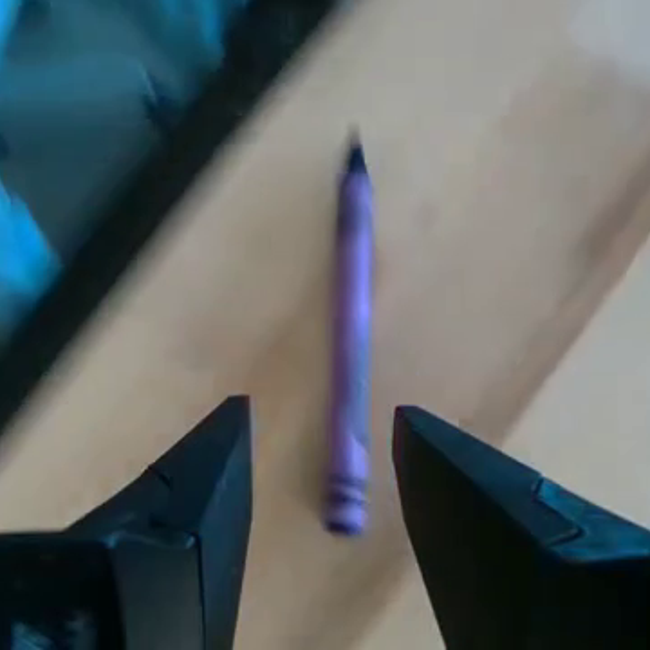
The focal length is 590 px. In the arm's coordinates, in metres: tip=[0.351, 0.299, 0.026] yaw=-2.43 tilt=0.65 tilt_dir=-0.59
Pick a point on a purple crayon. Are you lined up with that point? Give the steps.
Purple crayon: pixel (349, 468)
Where the gripper would land if lowered straight down: (352, 435)
Gap right in the image ≈ -0.001 m
Gap up in the image ≈ -0.007 m
Image right, in the arm's axes = (cos(yaw), sin(yaw)) = (cos(-2.43), sin(-2.43)) = (-0.757, -0.653)
Image up, in the arm's axes = (-sin(yaw), cos(yaw)) = (0.653, -0.757)
Move = gap right × image right + gap up × image up = -0.001 × (-0.757, -0.653) + (-0.007) × (0.653, -0.757) = (-0.004, 0.006) m
Target = tip + move = (0.351, 0.299) + (-0.004, 0.006) = (0.347, 0.305) m
Distance to move = √((-0.004)² + 0.006²) = 0.007 m
Lined up (within 0.02 m)? 0.007 < 0.02, so yes
